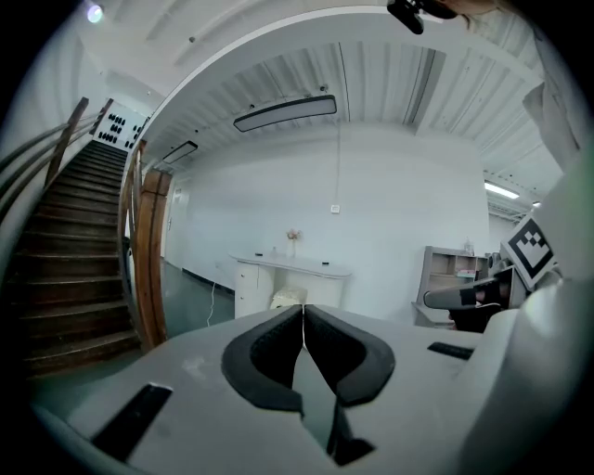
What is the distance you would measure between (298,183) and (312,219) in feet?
1.617

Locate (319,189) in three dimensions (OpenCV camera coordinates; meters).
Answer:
(0.238, -0.543, 1.555)

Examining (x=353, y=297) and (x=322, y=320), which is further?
(x=353, y=297)

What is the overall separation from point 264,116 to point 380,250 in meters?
1.858

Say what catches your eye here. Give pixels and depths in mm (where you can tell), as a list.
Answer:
- white curved desk [292,267]: 1057 mm
- dark wooden staircase [74,278]

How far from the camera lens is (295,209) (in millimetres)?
1639

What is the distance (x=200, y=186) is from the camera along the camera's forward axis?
233.4 centimetres

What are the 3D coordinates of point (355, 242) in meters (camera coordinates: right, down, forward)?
(0.589, 0.060, 1.393)

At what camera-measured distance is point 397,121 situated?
124.8cm

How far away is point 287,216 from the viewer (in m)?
1.669

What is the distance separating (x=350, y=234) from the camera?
4.654 ft

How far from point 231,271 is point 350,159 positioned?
217.8cm

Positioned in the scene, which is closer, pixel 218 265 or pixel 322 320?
pixel 322 320

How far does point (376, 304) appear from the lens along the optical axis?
1277mm

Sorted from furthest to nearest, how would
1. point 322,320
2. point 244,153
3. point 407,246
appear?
point 244,153 → point 407,246 → point 322,320

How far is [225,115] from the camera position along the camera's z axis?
1460 mm

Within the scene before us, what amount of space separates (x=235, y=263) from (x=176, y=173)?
3.281 metres

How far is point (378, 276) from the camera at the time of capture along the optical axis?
129.5 centimetres
